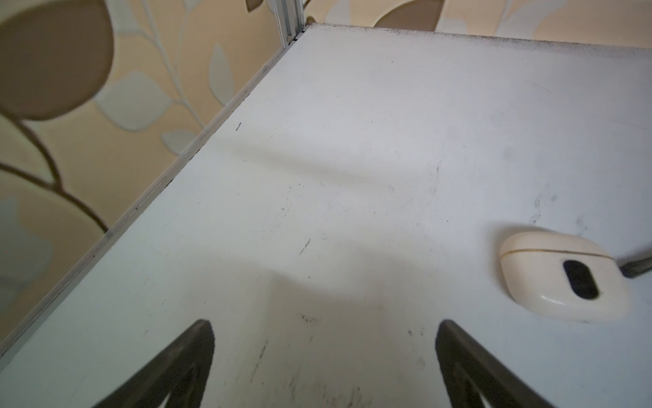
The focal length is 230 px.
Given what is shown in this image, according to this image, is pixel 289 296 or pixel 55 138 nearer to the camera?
pixel 289 296

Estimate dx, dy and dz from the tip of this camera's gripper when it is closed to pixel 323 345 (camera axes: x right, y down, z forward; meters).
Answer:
(-0.001, 0.025, 0.037)

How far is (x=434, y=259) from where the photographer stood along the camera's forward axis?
0.498ft

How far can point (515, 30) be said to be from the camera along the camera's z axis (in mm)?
314

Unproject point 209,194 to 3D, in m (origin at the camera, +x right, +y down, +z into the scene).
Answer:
(-0.101, -0.008, 0.199)

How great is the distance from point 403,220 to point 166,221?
190 mm

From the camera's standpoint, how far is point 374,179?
192mm

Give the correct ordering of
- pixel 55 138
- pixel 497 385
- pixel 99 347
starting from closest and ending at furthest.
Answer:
pixel 497 385
pixel 99 347
pixel 55 138

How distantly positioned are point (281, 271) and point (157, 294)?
8.7 centimetres

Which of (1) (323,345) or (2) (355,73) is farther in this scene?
(2) (355,73)

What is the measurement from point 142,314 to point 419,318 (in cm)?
17.7

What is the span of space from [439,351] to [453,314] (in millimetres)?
50

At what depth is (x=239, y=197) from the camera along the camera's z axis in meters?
0.20

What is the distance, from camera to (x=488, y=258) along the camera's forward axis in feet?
0.49

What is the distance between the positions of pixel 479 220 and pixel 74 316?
0.943 ft

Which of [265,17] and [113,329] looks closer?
[113,329]

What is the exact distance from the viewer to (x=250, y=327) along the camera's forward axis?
0.14 m

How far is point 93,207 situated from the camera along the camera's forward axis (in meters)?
0.22

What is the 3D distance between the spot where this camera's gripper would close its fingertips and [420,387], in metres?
0.07

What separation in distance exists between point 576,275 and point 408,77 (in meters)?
0.23

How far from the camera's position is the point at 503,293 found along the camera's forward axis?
137 millimetres

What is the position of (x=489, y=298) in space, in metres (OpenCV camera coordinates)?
(0.099, 0.053, 0.137)

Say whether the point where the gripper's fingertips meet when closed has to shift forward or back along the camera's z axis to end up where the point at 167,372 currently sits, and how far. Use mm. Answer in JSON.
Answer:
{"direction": "back", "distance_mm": 26}

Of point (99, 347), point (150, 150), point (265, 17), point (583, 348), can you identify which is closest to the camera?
point (583, 348)

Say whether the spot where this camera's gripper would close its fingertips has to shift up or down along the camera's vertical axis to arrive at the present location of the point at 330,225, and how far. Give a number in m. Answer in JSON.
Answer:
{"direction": "up", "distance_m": 0.036}

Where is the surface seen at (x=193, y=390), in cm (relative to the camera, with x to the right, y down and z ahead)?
(-4.8, 6.3, 8.2)

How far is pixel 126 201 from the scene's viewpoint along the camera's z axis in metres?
0.25
